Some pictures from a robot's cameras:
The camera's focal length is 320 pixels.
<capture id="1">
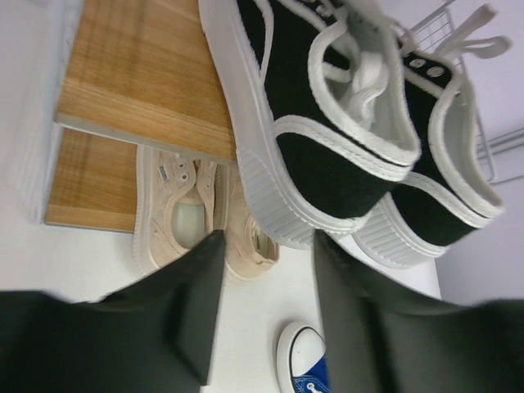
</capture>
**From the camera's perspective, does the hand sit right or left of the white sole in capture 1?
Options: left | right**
left

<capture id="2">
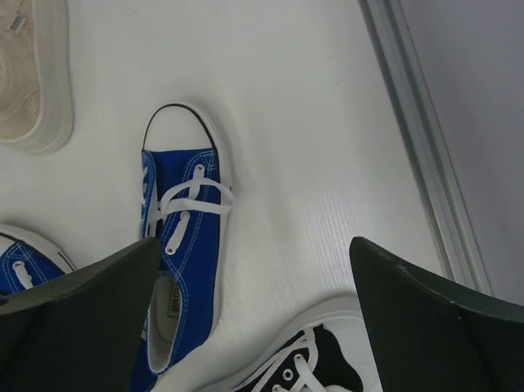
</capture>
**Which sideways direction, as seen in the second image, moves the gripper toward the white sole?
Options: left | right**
left

